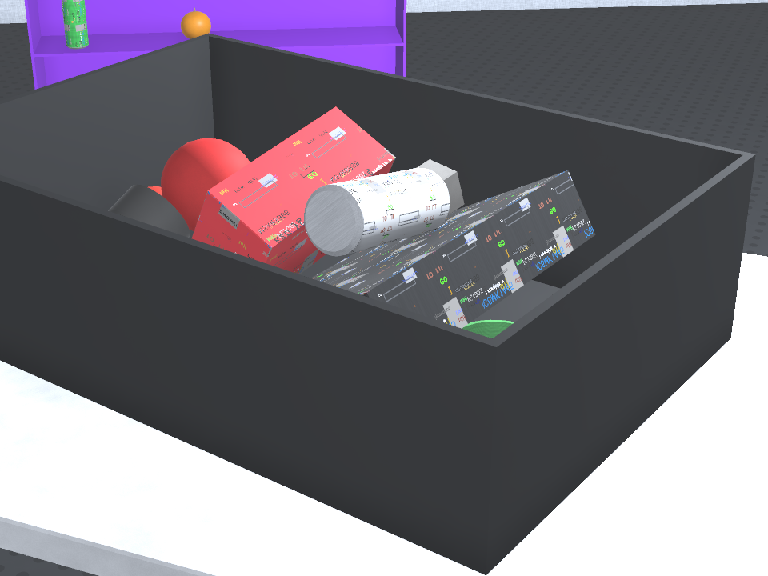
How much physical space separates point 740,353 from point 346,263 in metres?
0.34

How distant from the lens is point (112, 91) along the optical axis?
4.273 ft

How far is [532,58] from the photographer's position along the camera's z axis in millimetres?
4106

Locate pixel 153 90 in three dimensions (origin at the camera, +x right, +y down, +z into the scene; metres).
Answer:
(-0.232, -0.199, 1.348)

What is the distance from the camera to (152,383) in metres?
1.01

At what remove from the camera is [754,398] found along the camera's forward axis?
1077mm

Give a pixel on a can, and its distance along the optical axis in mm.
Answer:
(375, 210), 983 mm

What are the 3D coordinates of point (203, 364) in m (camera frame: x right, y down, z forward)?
(-0.130, 0.055, 0.967)

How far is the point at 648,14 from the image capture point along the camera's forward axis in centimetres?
456.1

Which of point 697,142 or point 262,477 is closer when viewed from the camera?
point 262,477

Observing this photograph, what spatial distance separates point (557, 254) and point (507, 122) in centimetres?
20.2

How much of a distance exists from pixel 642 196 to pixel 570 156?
75 millimetres

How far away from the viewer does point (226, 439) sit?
98.3cm

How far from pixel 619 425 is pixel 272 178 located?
327 mm

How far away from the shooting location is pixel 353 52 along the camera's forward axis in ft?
11.16

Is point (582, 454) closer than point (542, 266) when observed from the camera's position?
Yes

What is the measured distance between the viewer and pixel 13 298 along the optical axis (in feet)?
3.55

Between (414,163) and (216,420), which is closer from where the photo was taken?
(216,420)
